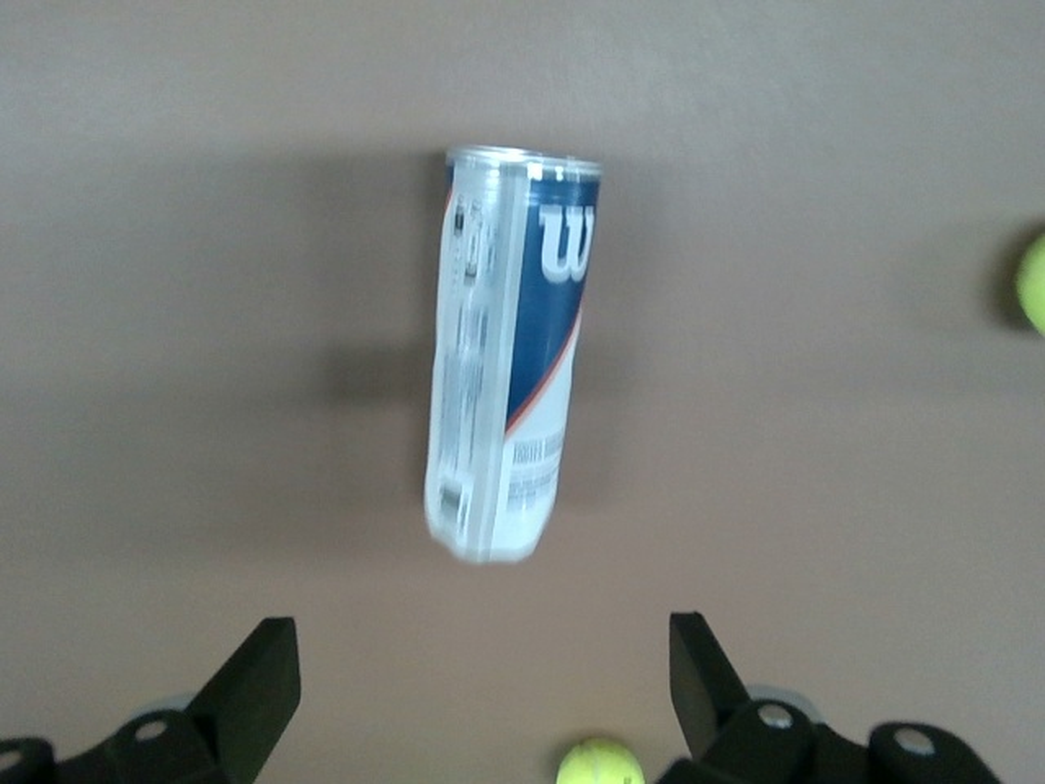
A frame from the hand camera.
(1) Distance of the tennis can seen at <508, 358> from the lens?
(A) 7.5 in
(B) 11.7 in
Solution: (B) 11.7 in
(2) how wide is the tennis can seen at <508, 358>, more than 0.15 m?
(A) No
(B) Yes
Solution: (A) No
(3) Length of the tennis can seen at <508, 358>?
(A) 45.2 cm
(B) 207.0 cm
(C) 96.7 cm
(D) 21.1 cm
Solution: (D) 21.1 cm
